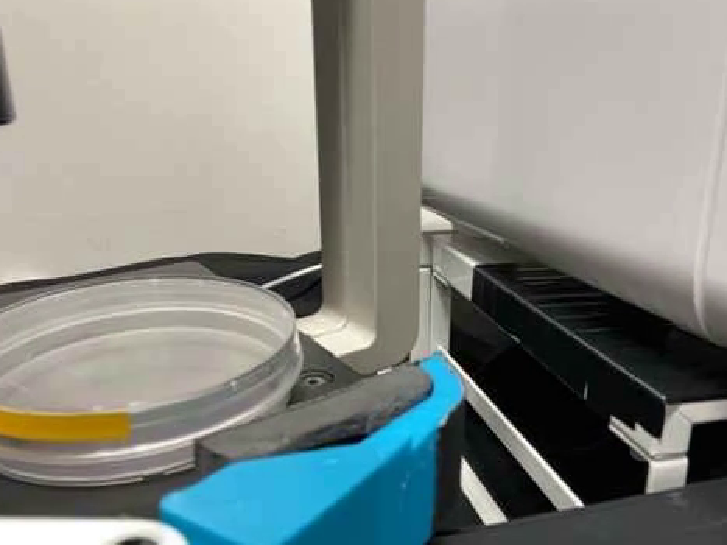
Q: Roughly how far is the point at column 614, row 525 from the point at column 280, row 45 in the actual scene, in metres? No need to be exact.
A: 0.60m
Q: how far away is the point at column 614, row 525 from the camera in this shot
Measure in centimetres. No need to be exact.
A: 16cm
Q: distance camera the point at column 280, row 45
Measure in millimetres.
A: 675mm
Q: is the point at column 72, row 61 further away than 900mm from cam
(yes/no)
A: no
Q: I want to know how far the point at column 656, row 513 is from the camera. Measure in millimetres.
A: 168mm
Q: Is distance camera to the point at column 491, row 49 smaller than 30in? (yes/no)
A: yes
